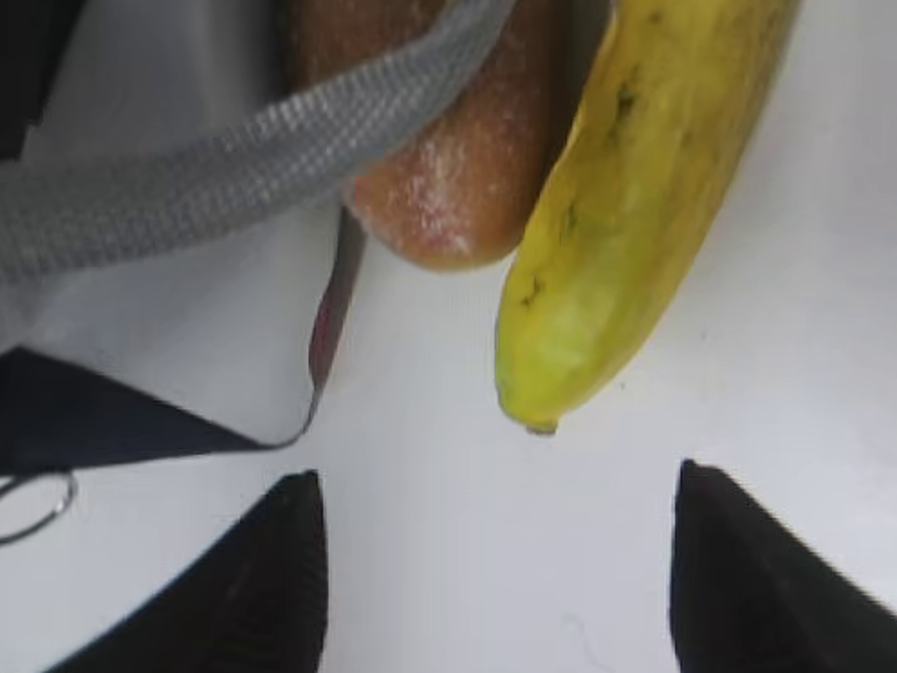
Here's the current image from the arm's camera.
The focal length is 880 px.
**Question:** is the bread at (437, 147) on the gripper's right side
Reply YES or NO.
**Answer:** NO.

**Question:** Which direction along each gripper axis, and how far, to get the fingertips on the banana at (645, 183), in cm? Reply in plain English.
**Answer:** The hand-frame displacement from the fingertips to the banana at (645, 183) is 3.3 centimeters to the right, 2.7 centimeters up and 8.4 centimeters forward.

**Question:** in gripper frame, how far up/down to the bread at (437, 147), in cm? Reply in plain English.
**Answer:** The up/down move of the end effector in its own frame that lines it up with the bread at (437, 147) is 3.2 centimeters up.

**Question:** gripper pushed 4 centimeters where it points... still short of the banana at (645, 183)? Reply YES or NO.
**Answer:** YES.

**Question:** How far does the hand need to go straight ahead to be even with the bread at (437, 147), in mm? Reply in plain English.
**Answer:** The bread at (437, 147) lies ahead of the gripper tips, along the gripper axis, by 98 millimeters.

